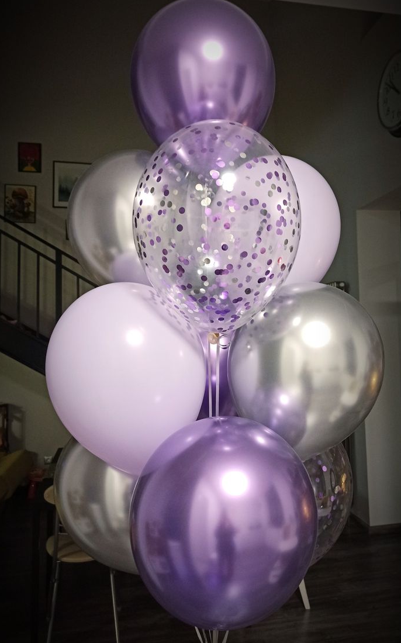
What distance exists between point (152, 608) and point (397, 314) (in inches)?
98.6

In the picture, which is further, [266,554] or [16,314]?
[16,314]

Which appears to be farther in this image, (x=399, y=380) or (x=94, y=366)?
(x=399, y=380)

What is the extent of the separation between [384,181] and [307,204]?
2.46m

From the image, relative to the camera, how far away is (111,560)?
1.02 metres

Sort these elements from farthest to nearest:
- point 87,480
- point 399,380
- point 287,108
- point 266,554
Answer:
1. point 287,108
2. point 399,380
3. point 87,480
4. point 266,554

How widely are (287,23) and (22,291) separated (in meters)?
3.88

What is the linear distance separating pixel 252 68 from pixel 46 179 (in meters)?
5.19

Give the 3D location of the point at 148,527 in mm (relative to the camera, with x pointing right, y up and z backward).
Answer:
(-77, -307, -737)

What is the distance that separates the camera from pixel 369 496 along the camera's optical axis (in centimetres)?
348

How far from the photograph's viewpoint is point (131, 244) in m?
1.01

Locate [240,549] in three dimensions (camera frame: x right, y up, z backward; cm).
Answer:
(6, -32, -69)

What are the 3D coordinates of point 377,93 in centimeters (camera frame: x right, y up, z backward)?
(118, 152, -330)

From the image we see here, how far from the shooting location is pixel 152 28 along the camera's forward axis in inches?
35.8

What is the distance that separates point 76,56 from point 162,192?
18.4 feet

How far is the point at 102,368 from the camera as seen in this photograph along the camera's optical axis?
0.81 m

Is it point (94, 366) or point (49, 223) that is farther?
point (49, 223)

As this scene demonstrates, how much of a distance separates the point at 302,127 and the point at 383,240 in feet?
5.02

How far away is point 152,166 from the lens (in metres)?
0.82

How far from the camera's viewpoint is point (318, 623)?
7.67 feet

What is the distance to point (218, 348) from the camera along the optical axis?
934mm

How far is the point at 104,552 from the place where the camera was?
3.31 ft

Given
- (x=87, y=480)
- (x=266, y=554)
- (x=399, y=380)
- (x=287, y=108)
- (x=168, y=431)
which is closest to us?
(x=266, y=554)
